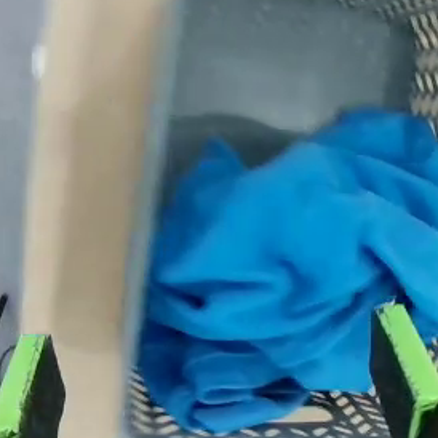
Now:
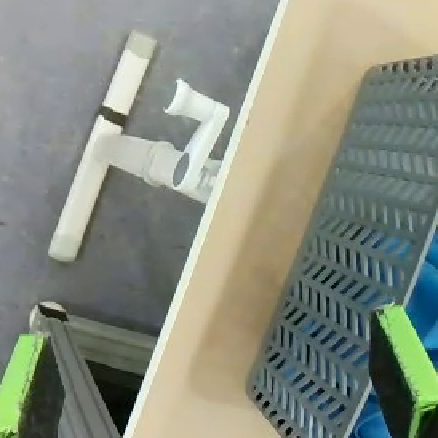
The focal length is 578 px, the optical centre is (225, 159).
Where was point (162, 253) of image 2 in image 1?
hidden
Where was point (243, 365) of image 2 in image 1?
[107, 314]
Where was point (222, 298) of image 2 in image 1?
[62, 249]
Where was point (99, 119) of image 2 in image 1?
hidden
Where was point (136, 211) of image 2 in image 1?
hidden
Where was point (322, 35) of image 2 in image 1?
out of view
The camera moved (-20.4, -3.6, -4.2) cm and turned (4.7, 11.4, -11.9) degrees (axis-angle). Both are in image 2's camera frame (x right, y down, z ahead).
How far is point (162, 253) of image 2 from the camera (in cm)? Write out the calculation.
In image 1: hidden, so can't triangulate
Depth ~ 131.1 cm
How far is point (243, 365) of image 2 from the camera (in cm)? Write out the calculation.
In image 1: (107, 314)
Lens distortion: too large to triangulate
Depth ~ 41.6 cm
